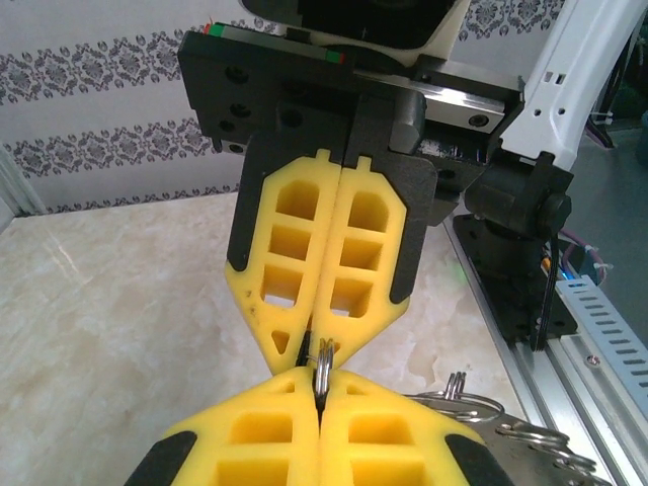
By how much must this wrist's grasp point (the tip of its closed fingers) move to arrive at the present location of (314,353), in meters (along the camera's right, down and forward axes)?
(-0.002, -0.006, 0.013)

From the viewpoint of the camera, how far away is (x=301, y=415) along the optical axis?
7.0cm

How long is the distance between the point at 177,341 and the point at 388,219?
39.0 centimetres

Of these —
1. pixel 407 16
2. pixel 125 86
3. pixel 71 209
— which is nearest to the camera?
pixel 407 16

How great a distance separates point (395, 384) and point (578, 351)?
17.4 cm

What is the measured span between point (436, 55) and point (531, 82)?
0.946 ft

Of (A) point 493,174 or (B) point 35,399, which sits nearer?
(A) point 493,174

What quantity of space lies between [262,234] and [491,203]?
1.058 ft

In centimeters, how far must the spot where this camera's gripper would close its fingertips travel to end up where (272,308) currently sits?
2.5

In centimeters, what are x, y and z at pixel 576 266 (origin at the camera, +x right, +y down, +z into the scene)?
(29.4, 2.3, 44.7)

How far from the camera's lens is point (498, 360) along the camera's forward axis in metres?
0.372

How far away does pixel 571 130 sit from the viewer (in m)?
0.335

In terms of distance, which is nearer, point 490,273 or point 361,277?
point 361,277

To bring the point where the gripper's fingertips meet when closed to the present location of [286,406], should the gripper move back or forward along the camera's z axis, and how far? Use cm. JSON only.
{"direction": "back", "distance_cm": 2.0}

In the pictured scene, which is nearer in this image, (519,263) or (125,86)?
(519,263)

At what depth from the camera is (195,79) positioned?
0.380 ft

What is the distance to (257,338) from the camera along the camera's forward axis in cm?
10.7

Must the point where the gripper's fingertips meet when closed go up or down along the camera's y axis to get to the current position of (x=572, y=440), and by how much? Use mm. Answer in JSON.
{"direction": "down", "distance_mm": 119}

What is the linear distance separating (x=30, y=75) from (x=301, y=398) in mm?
761

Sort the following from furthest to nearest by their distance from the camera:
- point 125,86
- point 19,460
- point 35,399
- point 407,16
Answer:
1. point 125,86
2. point 35,399
3. point 19,460
4. point 407,16

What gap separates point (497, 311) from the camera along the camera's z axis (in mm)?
407

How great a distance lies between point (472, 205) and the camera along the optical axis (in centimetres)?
39.1

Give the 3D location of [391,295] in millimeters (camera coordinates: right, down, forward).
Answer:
(20, 13, 107)

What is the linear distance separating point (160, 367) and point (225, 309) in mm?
93

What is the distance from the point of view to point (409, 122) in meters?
0.108

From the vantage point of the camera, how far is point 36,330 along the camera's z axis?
0.478 metres

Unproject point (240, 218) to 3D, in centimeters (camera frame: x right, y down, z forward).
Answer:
(-2.0, -0.7, 10.6)
